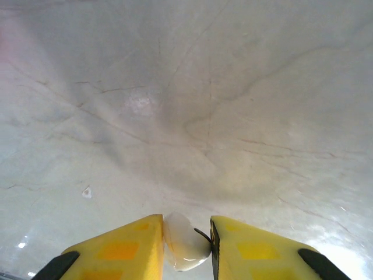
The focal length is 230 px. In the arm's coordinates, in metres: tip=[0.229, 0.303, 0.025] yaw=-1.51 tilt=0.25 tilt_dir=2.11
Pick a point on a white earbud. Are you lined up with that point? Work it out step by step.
White earbud: at (185, 242)
Going straight down, the gripper lands at: (187, 227)
Offset right in the image ≈ 0.001 m
Offset up in the image ≈ 0.001 m
Image right, in the arm's axes = (cos(yaw), sin(yaw)) = (cos(-1.51), sin(-1.51)) = (0.061, -0.998)
Image up, in the arm's axes = (-sin(yaw), cos(yaw)) = (0.998, 0.061)
Move = offset right · image right + offset up · image up = 0.001 · (0.061, -0.998) + 0.001 · (0.998, 0.061) = (0.001, -0.001) m
Goal = tip + move = (0.229, 0.303) + (0.001, -0.001) = (0.230, 0.302) m
Length of the move = √(0.001² + (-0.001)²) = 0.001 m
Lined up (within 0.02 m)? 0.001 < 0.02, so yes
